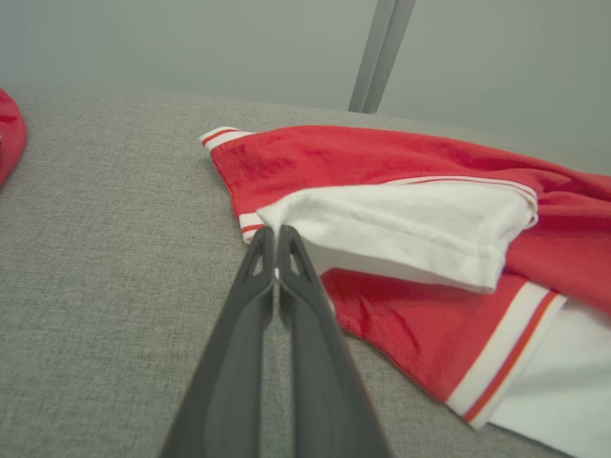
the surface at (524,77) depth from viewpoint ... 0.655 m
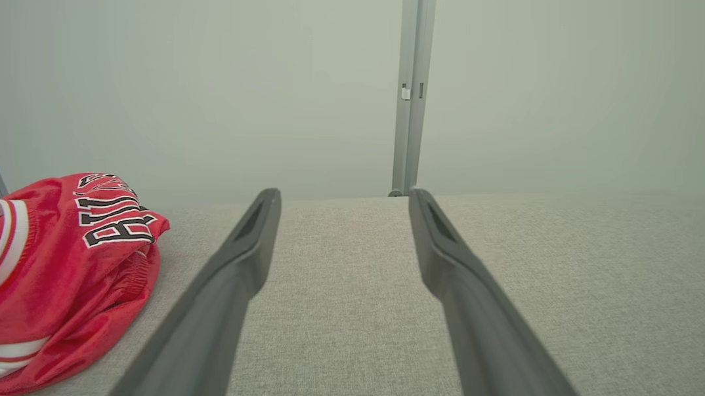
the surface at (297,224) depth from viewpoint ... 0.421 m
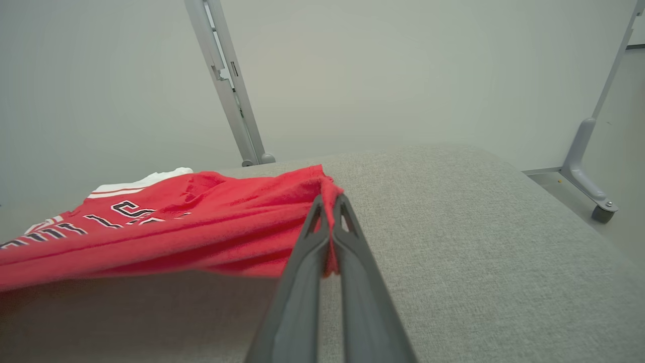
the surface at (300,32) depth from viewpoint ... 0.580 m
